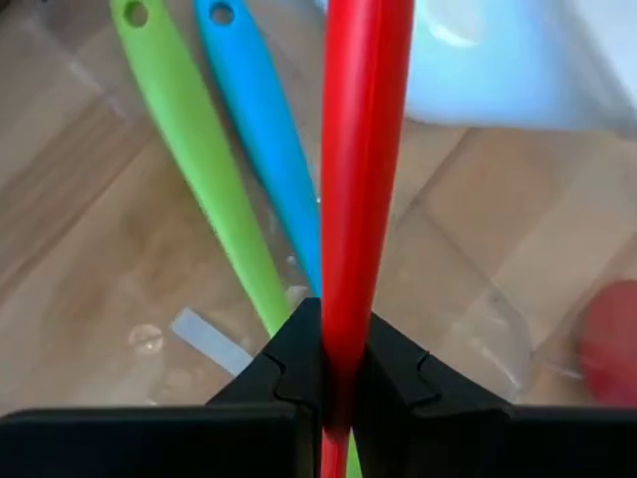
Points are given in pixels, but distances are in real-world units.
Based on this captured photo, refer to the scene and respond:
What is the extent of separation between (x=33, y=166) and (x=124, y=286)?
4.5cm

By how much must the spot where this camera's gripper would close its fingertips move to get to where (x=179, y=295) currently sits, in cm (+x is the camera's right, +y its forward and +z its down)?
(-5.0, 3.2, -0.1)

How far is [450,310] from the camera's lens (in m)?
0.18

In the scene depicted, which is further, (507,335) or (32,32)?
(507,335)

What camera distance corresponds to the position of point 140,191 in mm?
132

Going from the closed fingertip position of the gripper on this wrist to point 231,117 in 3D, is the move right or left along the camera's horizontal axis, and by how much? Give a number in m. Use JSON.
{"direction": "left", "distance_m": 0.031}

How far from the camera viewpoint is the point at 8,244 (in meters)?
0.12

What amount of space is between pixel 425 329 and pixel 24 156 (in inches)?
6.04

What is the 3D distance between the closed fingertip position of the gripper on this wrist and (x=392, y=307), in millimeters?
65

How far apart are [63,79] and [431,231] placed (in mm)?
135

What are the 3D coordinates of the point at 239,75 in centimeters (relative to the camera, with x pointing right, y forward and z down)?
(-2.3, 12.6, -4.9)

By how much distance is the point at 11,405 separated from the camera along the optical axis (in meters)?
0.13

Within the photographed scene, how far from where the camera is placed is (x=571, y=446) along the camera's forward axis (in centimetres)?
3.7

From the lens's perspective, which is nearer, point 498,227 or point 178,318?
point 178,318

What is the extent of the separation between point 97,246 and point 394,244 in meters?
0.10

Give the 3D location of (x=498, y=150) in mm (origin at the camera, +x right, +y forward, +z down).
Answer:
(70, 173, -35)

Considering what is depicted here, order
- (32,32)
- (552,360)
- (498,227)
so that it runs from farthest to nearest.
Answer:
(552,360) → (498,227) → (32,32)

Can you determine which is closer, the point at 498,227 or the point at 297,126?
the point at 297,126

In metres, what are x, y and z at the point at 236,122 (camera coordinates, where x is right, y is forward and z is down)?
(-0.026, 0.133, -0.036)

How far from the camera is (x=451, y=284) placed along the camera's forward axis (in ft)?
0.58

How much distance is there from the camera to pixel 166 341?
0.469ft

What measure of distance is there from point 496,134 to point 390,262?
2.58 inches

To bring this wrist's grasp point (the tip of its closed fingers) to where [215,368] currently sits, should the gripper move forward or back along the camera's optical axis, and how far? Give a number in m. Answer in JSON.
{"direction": "forward", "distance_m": 0.040}

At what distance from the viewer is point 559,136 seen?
0.596ft

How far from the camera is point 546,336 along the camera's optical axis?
0.20m

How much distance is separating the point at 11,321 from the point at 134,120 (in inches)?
2.90

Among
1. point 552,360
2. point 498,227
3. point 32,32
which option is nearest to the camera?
point 32,32
